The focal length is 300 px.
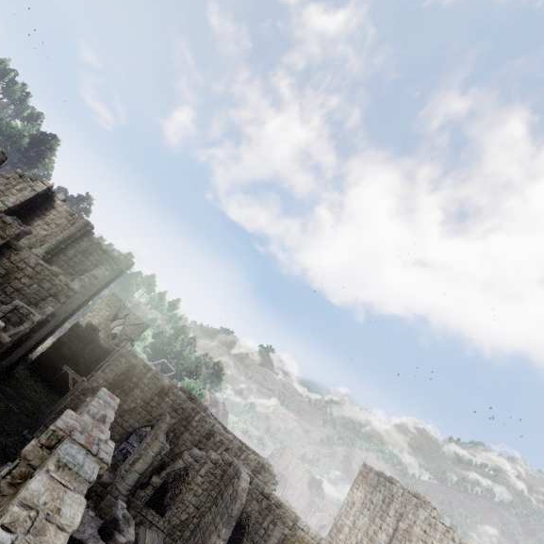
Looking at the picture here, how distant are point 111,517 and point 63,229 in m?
22.9

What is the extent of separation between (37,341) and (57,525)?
27.1 metres

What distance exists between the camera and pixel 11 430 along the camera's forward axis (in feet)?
58.0

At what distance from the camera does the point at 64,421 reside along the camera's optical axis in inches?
226

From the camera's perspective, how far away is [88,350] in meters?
32.4

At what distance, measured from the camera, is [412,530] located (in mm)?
18844

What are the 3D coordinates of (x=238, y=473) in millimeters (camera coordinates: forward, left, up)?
(19129, 2196, -12706)

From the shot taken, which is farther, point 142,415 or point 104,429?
point 142,415

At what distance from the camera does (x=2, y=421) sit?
17.7m

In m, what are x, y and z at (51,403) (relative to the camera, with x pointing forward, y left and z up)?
(26.48, 19.69, -11.66)

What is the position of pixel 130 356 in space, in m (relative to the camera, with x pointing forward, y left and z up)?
(21.75, 10.34, -6.17)

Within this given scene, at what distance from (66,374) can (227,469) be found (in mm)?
21967

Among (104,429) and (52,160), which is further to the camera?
(52,160)

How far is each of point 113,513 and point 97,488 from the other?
4817mm

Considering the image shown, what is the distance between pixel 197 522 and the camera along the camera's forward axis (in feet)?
60.5

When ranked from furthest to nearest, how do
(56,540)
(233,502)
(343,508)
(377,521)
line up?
1. (343,508)
2. (377,521)
3. (233,502)
4. (56,540)

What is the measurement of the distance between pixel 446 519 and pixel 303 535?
9297mm

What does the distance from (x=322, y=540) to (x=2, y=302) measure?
85.4ft

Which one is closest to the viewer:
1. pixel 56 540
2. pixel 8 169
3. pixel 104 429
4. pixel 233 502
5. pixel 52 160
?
pixel 56 540

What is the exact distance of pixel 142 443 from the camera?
60.9 feet

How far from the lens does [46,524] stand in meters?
3.34

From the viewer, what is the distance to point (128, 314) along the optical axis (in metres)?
39.6

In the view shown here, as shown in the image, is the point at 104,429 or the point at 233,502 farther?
the point at 233,502
